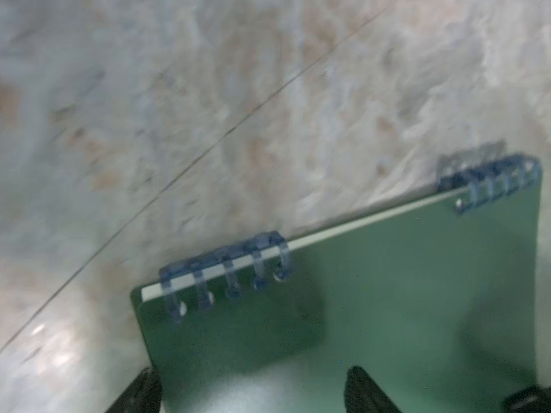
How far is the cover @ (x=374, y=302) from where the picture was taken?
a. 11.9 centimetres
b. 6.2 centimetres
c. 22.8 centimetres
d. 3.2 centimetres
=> a
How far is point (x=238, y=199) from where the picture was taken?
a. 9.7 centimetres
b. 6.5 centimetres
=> a
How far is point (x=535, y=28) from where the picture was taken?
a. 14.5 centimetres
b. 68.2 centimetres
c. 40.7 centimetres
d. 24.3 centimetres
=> a
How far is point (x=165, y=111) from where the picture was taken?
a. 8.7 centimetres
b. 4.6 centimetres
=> a
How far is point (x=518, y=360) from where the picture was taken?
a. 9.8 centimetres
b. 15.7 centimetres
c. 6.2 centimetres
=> b
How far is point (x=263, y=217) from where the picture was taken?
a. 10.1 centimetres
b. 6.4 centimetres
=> a
